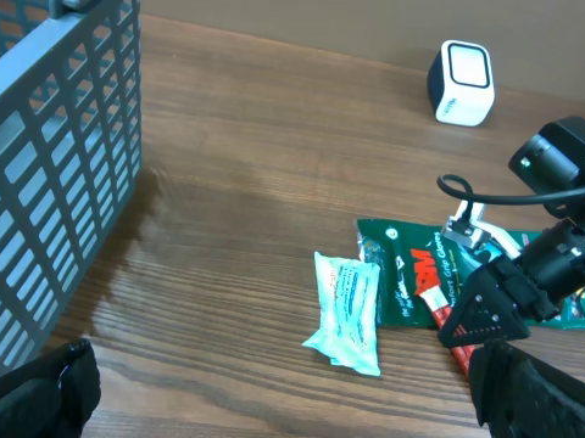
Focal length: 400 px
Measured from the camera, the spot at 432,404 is 0.397m away.
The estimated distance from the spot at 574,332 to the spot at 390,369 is 0.250m.
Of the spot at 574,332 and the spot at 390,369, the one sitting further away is the spot at 574,332.
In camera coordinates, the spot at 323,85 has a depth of 0.675m.
